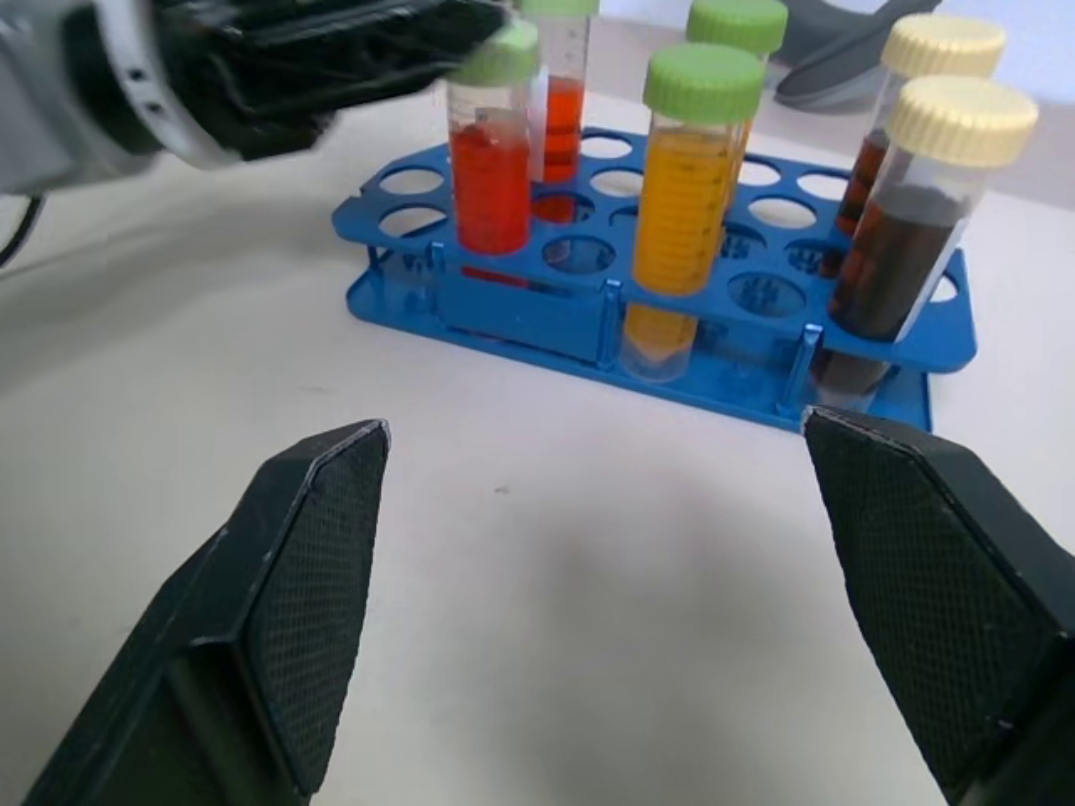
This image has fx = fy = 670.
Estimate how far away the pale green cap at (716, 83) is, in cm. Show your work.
Real span ~ 3.3 cm
Edge pixels: (647, 83), (761, 83)
Span in the image = 761 - 647 = 114 px
Depth = focal length * real span / span in the image = 670 * 3.3 / 114 = 19.4 cm
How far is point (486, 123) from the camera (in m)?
0.223
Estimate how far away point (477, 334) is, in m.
0.276
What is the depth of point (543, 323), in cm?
25.9
